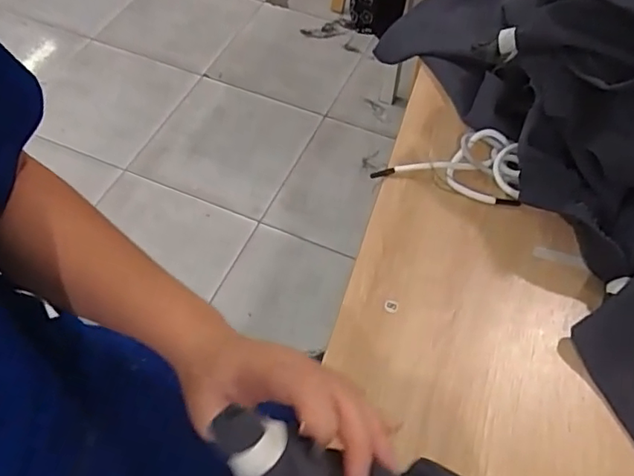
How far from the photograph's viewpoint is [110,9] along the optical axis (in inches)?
76.07

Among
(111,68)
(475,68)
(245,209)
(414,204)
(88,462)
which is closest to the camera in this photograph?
(88,462)

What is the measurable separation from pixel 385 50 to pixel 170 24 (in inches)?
55.60

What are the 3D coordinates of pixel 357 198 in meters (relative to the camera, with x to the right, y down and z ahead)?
(0.103, -0.099, 1.439)

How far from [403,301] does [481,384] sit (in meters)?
0.087

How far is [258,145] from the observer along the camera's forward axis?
5.211 ft

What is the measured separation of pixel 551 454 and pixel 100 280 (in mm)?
333

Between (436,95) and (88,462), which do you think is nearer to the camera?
(88,462)

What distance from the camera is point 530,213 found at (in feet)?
1.686

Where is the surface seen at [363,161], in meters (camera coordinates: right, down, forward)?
(0.125, -0.206, 1.528)

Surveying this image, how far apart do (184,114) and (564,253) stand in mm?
1427

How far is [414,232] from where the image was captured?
49.9 centimetres

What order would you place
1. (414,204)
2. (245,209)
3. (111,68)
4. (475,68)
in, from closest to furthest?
(414,204), (475,68), (245,209), (111,68)

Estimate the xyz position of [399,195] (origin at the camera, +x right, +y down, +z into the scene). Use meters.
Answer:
(0.076, -0.039, 0.522)

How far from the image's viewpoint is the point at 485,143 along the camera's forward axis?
21.39 inches

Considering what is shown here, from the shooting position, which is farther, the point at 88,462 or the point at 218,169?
the point at 218,169

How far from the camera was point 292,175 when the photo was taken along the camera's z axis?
1.498 meters

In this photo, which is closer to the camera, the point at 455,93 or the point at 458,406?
the point at 458,406

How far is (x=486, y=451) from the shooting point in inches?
15.67

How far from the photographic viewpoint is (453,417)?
41.2 centimetres

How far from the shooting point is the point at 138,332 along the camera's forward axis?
1.223 ft

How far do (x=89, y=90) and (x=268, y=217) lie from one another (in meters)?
0.695

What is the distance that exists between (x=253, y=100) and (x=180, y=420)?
136.2 centimetres
